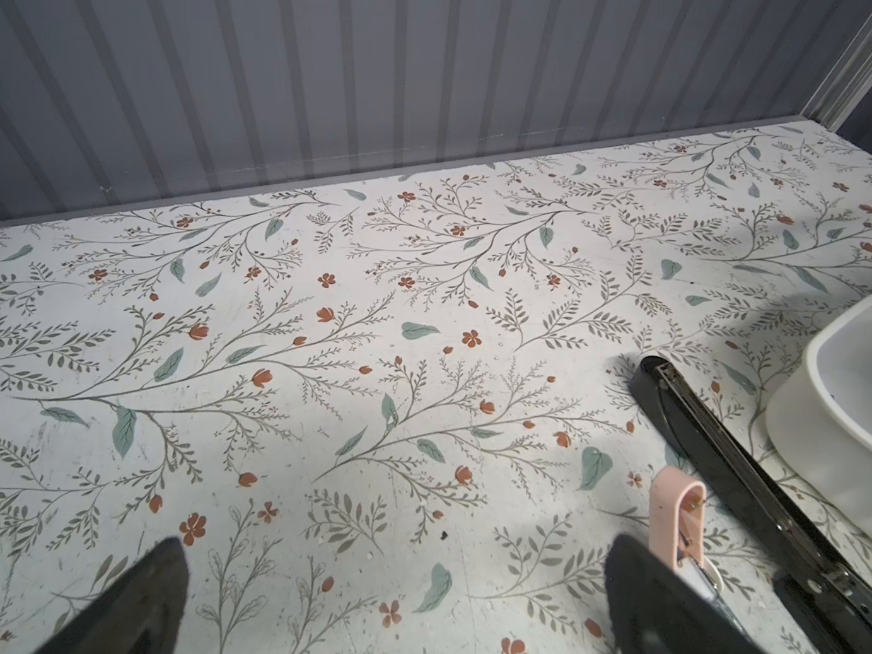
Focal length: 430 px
To tow the small pink-and-white stapler near (674, 514) toward the nearer side edge of the picture, do you pull it right?

yes

To get the black stapler near (738, 483) out of the picture by the longest sideways route, do I slide it left or right?

left

Would shoving the small pink-and-white stapler near (674, 514) leftward bring it closer to the middle of the picture?

yes

